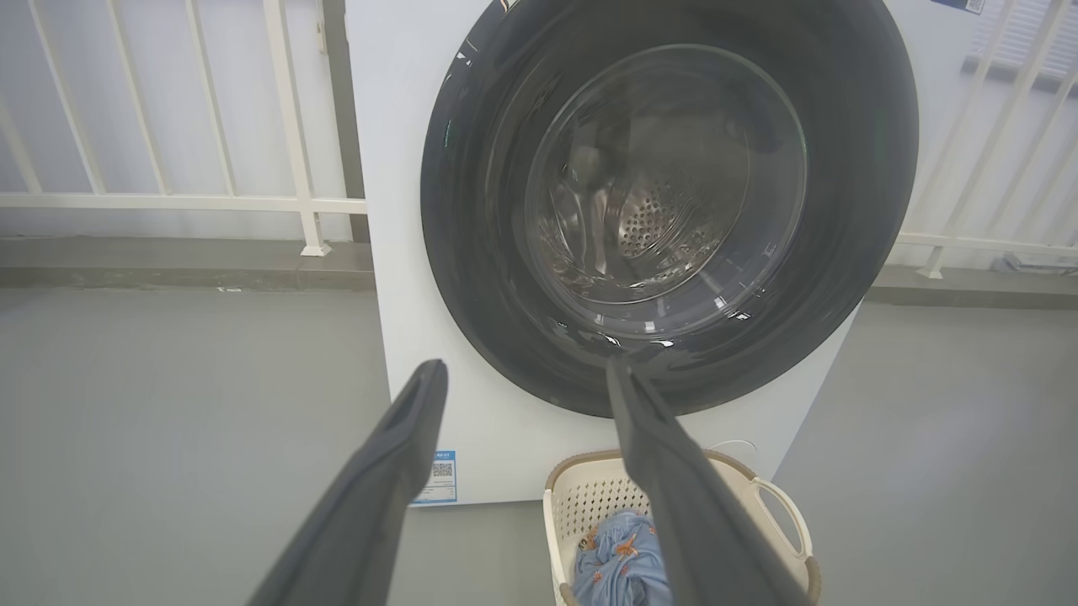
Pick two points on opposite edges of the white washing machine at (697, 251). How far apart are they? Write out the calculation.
True size ≈ 54.1 cm
Endpoints: (373, 251), (888, 251)
Size in the image = 888 - 373 = 515 px
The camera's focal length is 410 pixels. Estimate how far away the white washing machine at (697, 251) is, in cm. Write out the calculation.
Depth = focal length * true size / size in the image = 410 * 54.1 / 515 = 43.1 cm
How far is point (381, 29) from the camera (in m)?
0.33
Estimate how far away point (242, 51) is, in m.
1.04
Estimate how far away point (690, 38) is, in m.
0.35
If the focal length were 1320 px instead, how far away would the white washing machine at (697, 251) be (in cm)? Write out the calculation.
Depth = focal length * true size / size in the image = 1320 * 54.1 / 515 = 138.7 cm
